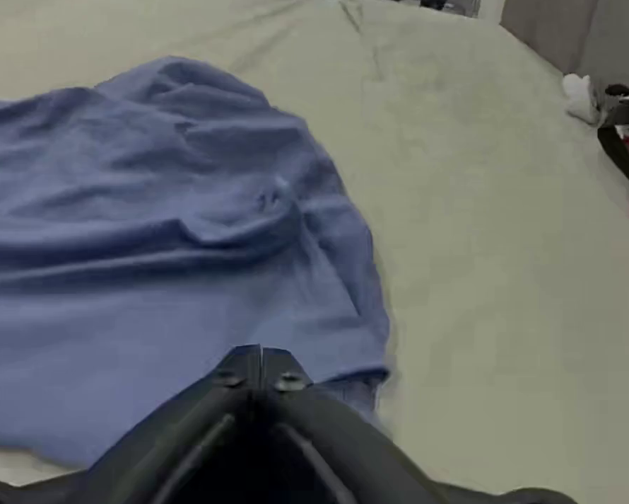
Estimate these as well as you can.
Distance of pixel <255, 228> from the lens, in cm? Approximately 22.3 centimeters.
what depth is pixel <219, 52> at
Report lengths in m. Roughly 0.426 meters from the viewpoint.
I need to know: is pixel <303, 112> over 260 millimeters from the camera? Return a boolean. true
